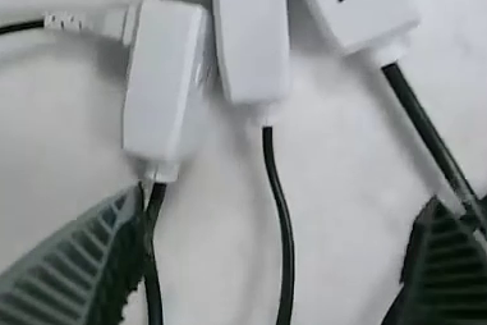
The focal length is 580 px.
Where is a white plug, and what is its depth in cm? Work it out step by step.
Location: (171, 68)
Endpoints: (155, 180), (181, 3)
Apparent size = sqrt((181 - 155)^2 + (180 - 3)^2) = 179 px
Physical size ≈ 5.5 cm
Distance = focal length * physical size / apparent size = 580 * 5.5 / 179 = 17.8 cm
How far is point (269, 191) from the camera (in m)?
0.195
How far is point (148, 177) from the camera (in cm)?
18.3
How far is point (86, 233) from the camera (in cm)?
10.4
